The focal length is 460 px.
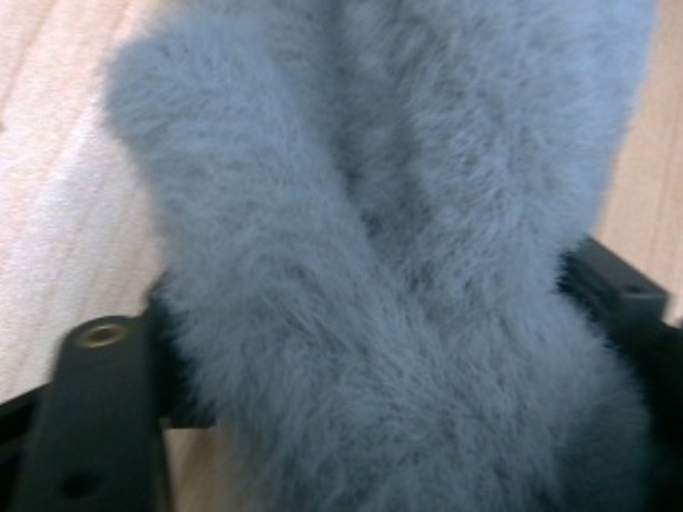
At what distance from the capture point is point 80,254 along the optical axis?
0.101m

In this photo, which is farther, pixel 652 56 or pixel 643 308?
pixel 652 56

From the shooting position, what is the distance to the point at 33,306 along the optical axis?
9.6 centimetres

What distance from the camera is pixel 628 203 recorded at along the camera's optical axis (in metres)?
0.145

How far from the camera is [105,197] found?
0.344 ft

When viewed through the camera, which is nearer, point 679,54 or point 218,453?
point 218,453

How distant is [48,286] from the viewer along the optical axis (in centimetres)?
9.8

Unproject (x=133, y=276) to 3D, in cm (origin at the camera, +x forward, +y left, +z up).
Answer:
(10.2, 4.5, -0.4)

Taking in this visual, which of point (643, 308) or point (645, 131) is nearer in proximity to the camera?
point (643, 308)

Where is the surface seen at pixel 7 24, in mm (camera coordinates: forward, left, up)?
(108, 77, 54)

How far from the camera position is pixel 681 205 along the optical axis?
0.496 ft

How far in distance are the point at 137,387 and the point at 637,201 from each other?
15.3cm

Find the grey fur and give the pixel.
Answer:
(380, 214)

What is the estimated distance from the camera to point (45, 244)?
0.099m

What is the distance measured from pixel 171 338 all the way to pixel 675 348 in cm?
7.9

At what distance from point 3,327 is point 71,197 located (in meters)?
0.030

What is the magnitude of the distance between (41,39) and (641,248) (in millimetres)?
174

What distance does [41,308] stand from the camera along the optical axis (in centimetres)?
9.6
